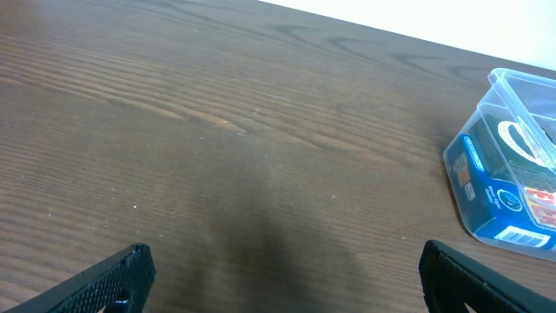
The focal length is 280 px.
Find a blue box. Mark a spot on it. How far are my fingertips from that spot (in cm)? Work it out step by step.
Where the fingertips would meet: pixel (277, 257), depth ≈ 9.5 cm
Blue box: pixel (499, 187), depth ≈ 23.6 cm
Forward = object depth - fingertip depth = 23.6 - 9.5 = 14.1 cm
Right of the fingertips ≈ 18.7 cm
Down from the fingertips ≈ -0.8 cm
Distance = √(forward² + right² + down²) = √(14.1² + 18.7² + (-0.8)²) = 23.4 cm
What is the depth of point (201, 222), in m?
0.209
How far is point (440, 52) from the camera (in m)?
0.490
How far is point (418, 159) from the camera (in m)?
0.296
